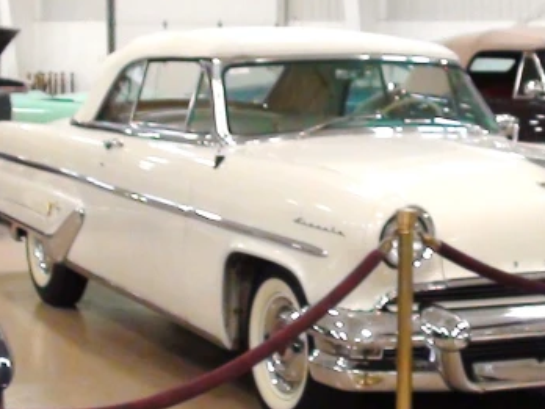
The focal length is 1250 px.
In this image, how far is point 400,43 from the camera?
19.5 feet

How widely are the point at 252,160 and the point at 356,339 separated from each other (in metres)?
1.10

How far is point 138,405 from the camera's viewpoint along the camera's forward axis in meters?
3.37

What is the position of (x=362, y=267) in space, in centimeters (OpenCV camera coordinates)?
(29, 20, 395)

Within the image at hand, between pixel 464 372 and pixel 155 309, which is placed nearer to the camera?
pixel 464 372

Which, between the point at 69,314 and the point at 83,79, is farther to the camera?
the point at 83,79

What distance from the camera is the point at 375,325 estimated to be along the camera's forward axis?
13.7ft

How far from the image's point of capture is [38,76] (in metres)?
20.1

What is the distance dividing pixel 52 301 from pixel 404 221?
370 cm

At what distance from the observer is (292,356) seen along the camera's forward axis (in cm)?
474

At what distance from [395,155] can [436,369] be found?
1.08m

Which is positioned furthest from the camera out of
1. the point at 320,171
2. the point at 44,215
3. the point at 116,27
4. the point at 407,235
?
the point at 116,27

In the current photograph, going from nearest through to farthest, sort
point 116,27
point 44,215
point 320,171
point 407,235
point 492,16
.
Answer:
point 407,235
point 320,171
point 44,215
point 492,16
point 116,27

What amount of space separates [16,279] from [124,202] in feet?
8.29

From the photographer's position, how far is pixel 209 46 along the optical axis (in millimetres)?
5697

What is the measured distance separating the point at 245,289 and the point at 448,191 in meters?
0.98

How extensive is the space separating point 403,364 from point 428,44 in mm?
2630

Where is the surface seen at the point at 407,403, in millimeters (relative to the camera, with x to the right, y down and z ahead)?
(425, 622, 3918)

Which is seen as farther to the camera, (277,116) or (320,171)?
(277,116)

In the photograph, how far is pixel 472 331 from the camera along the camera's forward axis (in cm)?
414

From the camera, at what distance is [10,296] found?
7510 millimetres

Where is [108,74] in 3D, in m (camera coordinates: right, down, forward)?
(-0.85, -0.68, 6.54)

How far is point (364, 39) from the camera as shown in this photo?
588cm
